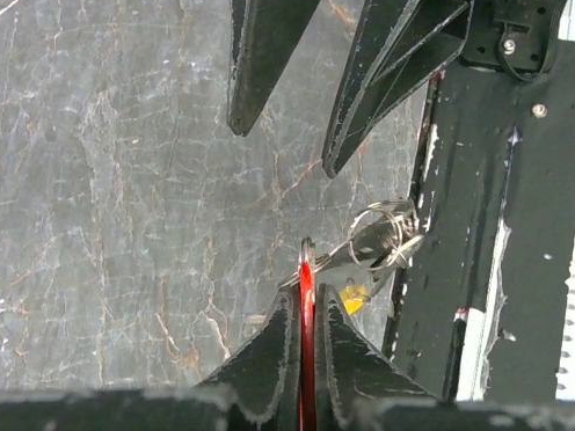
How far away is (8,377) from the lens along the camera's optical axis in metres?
0.391

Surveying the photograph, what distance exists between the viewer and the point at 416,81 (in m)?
0.199

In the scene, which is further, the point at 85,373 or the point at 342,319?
the point at 85,373

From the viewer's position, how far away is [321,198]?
381 mm

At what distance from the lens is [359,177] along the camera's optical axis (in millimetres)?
380

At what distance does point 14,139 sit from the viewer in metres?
0.435

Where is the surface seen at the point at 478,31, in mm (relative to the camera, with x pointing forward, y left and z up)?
(380, -147, 141)

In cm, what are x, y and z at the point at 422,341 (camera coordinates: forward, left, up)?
(34.7, -9.6, -8.9)

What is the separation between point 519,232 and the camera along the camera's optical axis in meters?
0.350

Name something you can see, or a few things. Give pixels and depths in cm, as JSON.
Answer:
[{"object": "key", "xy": [306, 321], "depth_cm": 11.0}]

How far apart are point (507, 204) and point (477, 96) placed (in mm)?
87

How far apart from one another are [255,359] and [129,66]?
39.7 centimetres

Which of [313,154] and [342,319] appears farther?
[313,154]

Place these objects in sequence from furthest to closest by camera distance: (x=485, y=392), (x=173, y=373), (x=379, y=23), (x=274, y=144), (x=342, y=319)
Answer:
1. (x=274, y=144)
2. (x=173, y=373)
3. (x=485, y=392)
4. (x=379, y=23)
5. (x=342, y=319)

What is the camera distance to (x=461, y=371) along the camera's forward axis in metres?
0.337

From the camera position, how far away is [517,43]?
14.68 inches

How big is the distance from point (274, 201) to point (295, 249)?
4.1cm

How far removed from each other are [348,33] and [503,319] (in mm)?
252
